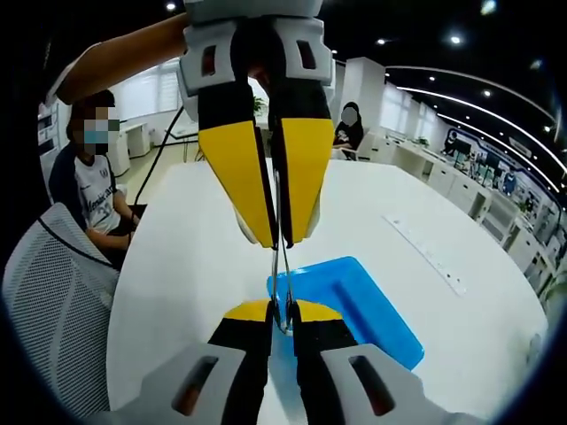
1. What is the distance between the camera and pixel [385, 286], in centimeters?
about 25 centimeters
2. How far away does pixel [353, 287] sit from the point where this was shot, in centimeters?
about 22 centimeters
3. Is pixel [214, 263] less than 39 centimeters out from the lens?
yes
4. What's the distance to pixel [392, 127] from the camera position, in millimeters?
about 4193 millimeters
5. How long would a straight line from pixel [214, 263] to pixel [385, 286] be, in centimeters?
about 27 centimeters
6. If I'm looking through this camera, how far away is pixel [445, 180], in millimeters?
about 1725 millimeters
